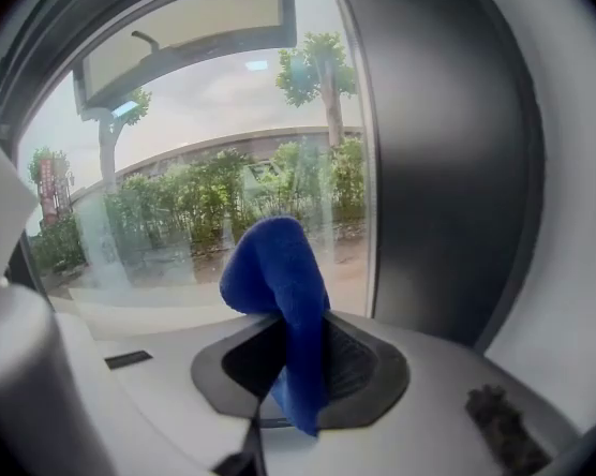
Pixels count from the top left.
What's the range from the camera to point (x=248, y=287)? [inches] ~4.3in.
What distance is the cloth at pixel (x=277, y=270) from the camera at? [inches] ~3.8in.
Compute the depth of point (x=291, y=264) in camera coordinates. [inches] ~3.8in.
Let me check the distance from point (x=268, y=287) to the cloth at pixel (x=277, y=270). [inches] ~0.6in.
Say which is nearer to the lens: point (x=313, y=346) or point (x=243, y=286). Point (x=313, y=346).
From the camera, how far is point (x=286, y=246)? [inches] ~3.9in.
